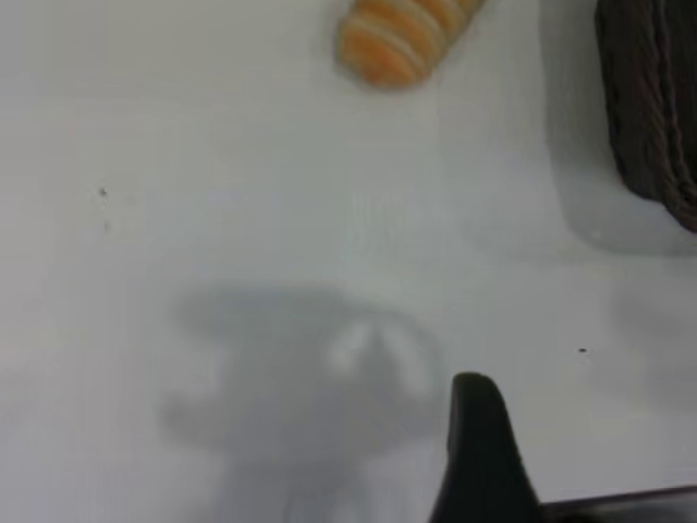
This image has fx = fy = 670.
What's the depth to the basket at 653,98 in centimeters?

33.1

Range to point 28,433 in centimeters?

38.3

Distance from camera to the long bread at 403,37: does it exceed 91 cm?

No

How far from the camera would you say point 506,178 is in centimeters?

41.5

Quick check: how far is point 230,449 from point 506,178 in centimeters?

23.4

